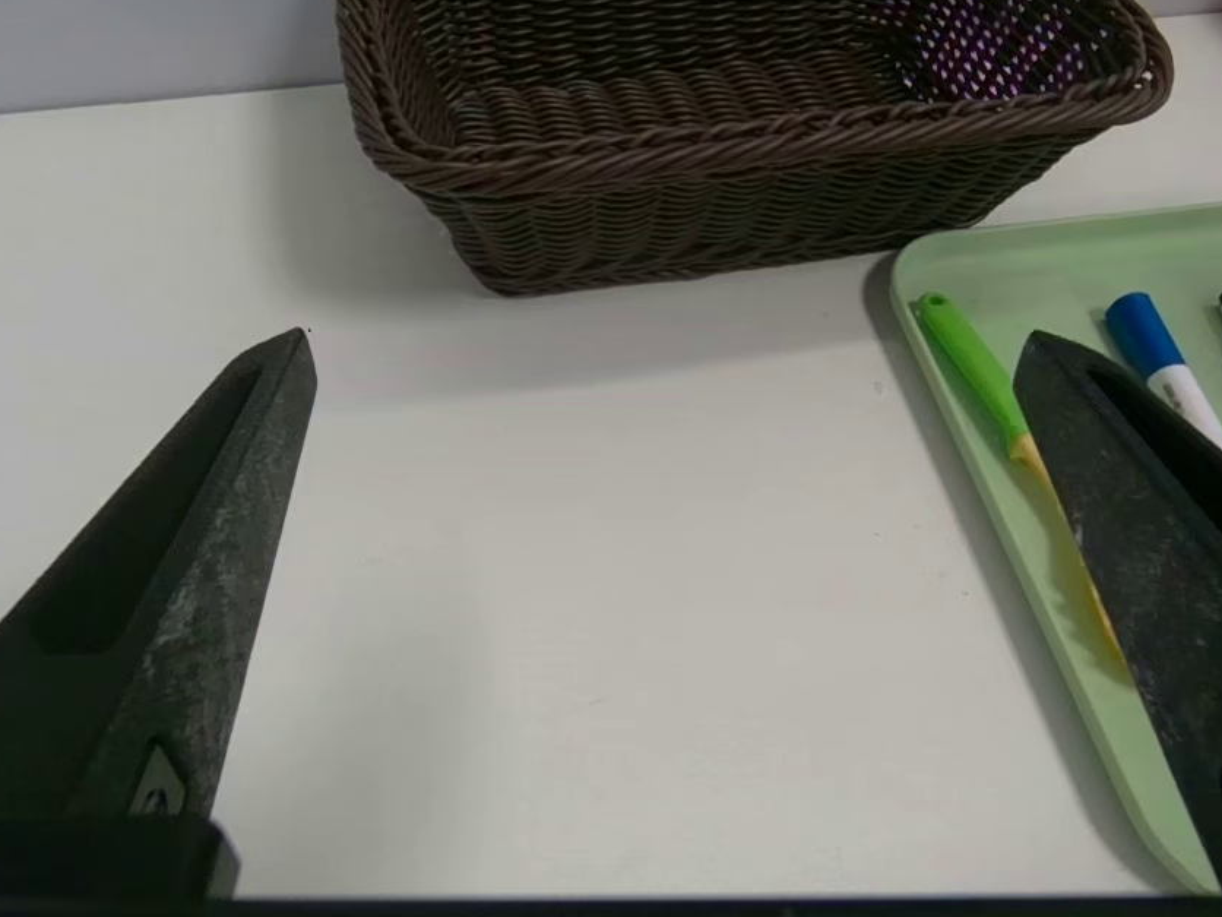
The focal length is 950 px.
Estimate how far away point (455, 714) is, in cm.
29.9
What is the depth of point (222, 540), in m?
0.088
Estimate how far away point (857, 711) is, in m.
0.298
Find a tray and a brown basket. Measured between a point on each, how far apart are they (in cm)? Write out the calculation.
Tray: at (1057, 303), depth: about 39.3 cm
Brown basket: at (734, 69), depth: about 47.9 cm
Gap in the image plane: about 17.5 cm
Depth gap = 47.9 - 39.3 = 8.6 cm
Straight-line distance = sqrt(gap in the image plane^2 + depth gap^2) = sqrt(17.5^2 + 8.6^2) = 19.5 cm
